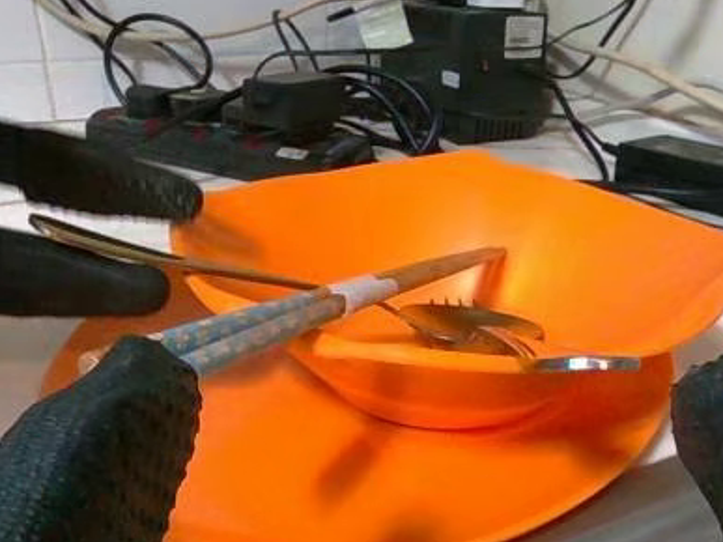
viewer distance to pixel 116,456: 0.076 m
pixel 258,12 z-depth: 0.775 m
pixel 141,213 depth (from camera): 0.269 m
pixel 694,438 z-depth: 0.093 m
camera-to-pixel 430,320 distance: 0.295 m
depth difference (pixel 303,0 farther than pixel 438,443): 0.548 m
